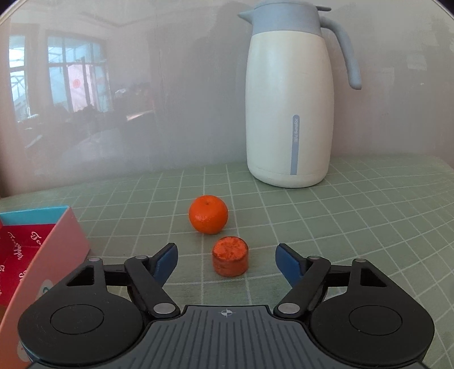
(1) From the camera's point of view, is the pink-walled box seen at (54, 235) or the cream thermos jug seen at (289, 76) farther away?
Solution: The cream thermos jug.
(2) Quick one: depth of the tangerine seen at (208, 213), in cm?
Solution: 20.0 cm.
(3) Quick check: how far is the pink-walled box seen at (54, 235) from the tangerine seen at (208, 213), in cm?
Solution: 15.0 cm.
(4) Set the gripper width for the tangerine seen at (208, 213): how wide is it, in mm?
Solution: 39 mm.
